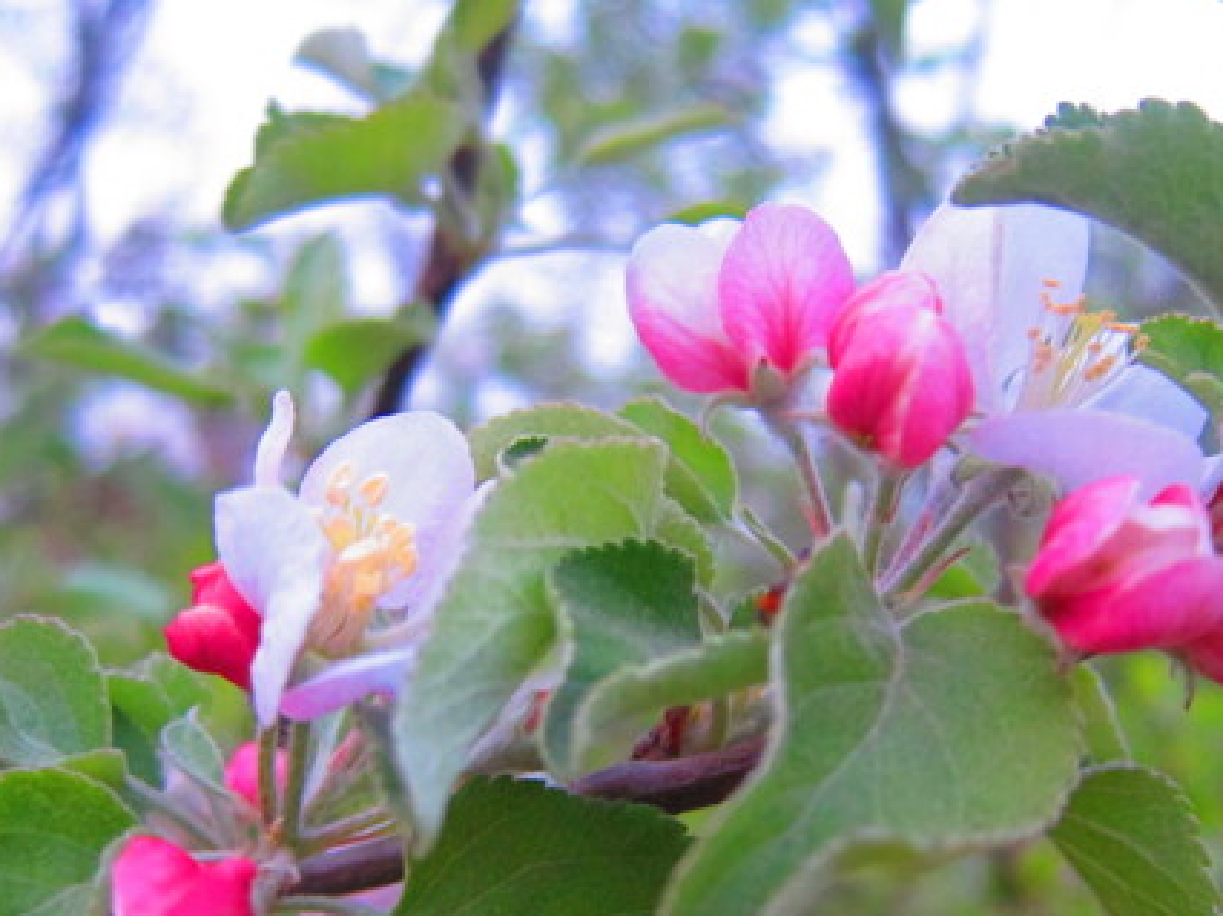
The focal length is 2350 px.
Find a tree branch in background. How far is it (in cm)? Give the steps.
Position in the image: (449, 234)
Edges: (391, 414), (512, 27)
Apparent size = √((512 - 391)² + (414 - 27)²) = 405 px
Actual size ≈ 6.4 cm
Depth = focal length × actual size / apparent size = 2350 × 6.4 / 405 = 37.1 cm
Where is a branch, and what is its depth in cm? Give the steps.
Position in the image: (601, 785)
Edges: (285, 894), (756, 756)
Apparent size = √((756 - 285)² + (894 - 756)²) = 491 px
Actual size ≈ 4.3 cm
Depth = focal length × actual size / apparent size = 2350 × 4.3 / 491 = 20.6 cm
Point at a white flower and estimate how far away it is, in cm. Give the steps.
Position in the image: (1057, 354)
Edges: (934, 213), (1198, 486)
Apparent size = √((1198 - 934)² + (486 - 213)²) = 380 px
Actual size ≈ 3.5 cm
Depth = focal length × actual size / apparent size = 2350 × 3.5 / 380 = 21.6 cm
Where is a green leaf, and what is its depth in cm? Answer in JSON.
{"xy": [859, 773], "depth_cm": 17.2}
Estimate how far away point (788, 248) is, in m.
0.214
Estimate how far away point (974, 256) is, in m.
0.215
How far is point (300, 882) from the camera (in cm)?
21.5
